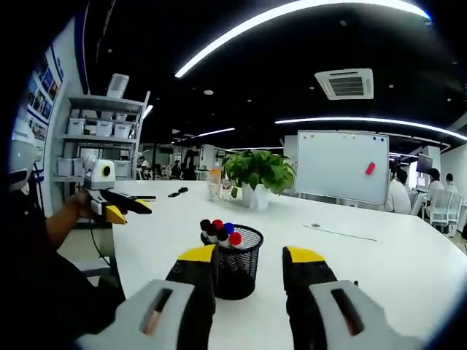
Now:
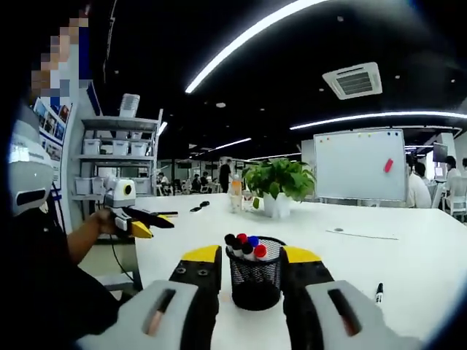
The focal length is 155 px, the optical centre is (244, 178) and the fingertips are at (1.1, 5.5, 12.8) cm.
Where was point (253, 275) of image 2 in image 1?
[228, 263]
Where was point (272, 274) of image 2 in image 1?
[247, 263]
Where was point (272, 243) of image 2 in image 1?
[248, 233]
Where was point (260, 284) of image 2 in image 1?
[234, 273]
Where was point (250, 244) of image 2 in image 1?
[225, 231]
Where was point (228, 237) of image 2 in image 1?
[203, 222]
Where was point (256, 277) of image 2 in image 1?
[231, 265]
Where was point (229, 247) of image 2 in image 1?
[204, 233]
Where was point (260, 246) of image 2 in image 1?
[235, 233]
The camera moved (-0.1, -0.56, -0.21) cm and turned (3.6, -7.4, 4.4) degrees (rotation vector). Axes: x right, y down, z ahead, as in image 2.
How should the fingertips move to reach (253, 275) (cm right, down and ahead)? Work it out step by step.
Match in image 1: (228, 263)
Lens distortion: too large to triangulate
Estimated depth ~ 16.7 cm
Right of the camera ~ 1.1 cm
Down from the camera ~ 12.3 cm
From the fingertips = (right, down, depth) - fingertips = (1.1, 12.3, 16.7) - (1.1, 5.5, 12.8) = (0.0, 6.8, 3.9) cm
If I closed now, would that point be between the fingertips? no
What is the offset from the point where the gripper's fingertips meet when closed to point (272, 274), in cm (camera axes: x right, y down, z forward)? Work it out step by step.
Match in image 1: (247, 263)
Lens distortion: too large to triangulate
Estimated depth ~ 16.8 cm
Right of the camera ~ 3.5 cm
Down from the camera ~ 12.4 cm
From the fingertips = (right, down, depth) - fingertips = (3.5, 12.4, 16.8) - (1.1, 5.5, 12.8) = (2.4, 6.9, 4.0) cm
If I closed now, would that point be between the fingertips? no
